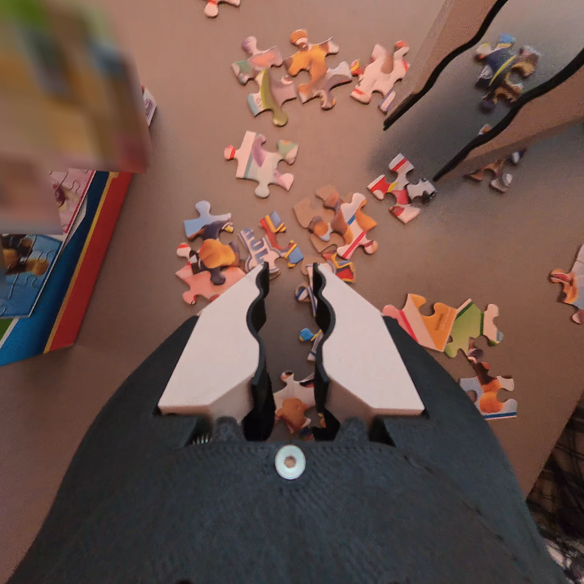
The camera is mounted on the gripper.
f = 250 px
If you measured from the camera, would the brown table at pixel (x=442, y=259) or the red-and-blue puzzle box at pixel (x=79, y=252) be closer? the red-and-blue puzzle box
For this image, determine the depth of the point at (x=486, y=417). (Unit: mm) 185 millimeters
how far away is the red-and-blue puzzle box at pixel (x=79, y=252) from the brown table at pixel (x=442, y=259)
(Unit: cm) 24.2 centimeters
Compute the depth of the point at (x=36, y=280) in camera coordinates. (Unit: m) 0.130 meters
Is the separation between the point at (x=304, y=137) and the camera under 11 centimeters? no
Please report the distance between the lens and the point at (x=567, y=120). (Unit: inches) 4.2 inches
